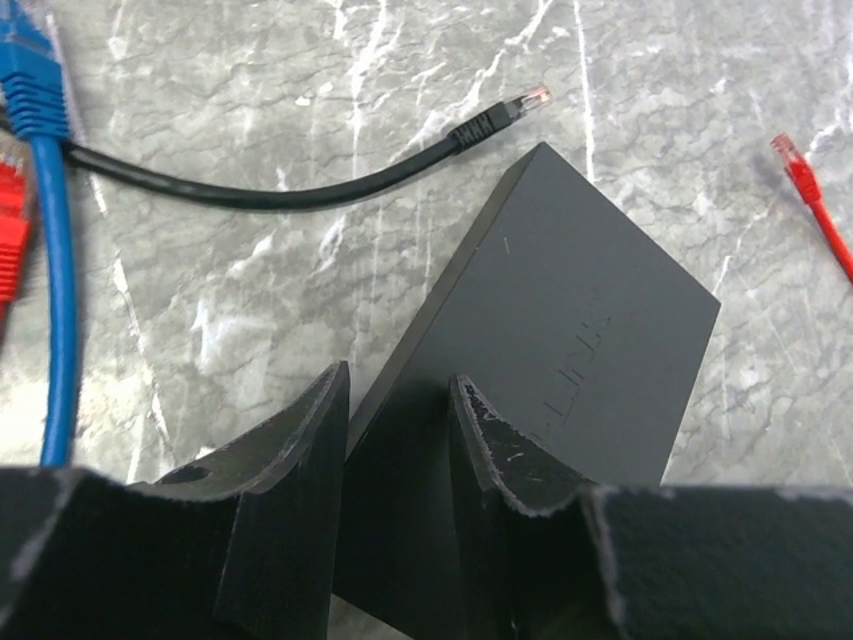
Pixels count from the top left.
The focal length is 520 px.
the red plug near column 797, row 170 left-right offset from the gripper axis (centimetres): right 20.0
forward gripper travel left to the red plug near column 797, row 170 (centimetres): 15.6
